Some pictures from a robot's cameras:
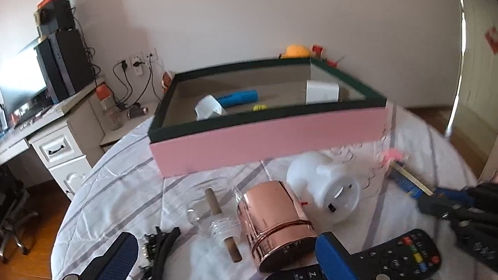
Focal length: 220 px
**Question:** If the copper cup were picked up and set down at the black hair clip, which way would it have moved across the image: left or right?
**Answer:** Left

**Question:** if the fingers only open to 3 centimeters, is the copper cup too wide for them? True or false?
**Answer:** True

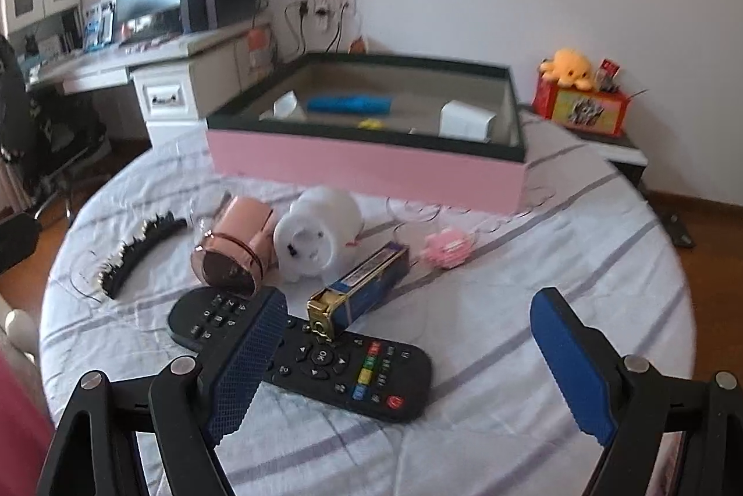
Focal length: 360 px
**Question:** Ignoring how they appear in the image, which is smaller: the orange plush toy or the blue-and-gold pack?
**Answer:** The blue-and-gold pack

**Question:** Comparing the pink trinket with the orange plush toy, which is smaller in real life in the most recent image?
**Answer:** The pink trinket

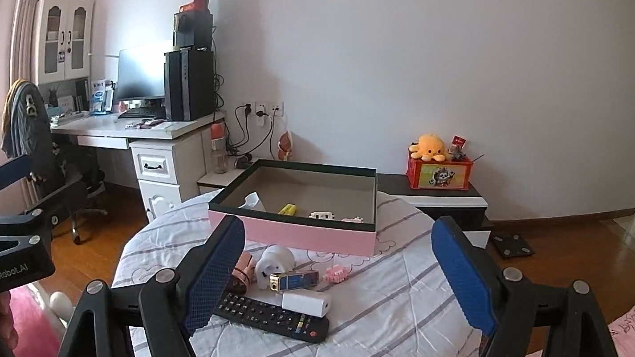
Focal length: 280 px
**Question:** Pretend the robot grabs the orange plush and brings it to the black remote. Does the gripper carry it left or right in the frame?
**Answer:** Left

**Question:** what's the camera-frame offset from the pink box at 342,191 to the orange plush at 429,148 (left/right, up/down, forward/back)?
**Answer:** 45.6 centimeters to the right, 9.2 centimeters up, 71.6 centimeters forward

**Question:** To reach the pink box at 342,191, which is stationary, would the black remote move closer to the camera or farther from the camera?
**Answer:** Farther

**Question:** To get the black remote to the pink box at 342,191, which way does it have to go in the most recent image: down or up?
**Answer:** Up

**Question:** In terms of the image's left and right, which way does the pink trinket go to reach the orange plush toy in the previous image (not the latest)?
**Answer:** Right

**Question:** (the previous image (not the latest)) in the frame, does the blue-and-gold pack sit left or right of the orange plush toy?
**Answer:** Left

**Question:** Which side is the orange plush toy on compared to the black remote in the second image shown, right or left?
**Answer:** Right

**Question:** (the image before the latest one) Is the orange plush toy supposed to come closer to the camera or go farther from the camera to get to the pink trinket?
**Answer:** Closer

